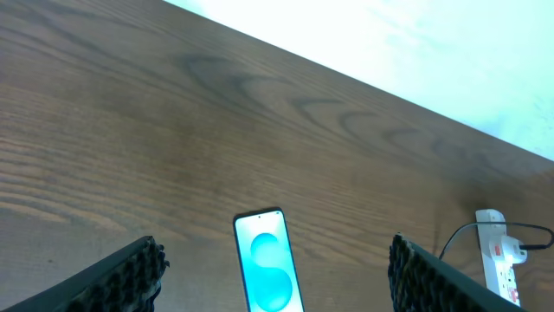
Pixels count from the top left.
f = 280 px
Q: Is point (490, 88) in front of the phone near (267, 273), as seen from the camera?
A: No
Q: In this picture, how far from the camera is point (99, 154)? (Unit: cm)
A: 34.6
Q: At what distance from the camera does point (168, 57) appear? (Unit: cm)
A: 42.0
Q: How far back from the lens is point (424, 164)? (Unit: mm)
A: 578
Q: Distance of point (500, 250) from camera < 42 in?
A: Yes
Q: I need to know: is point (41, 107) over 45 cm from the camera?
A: No
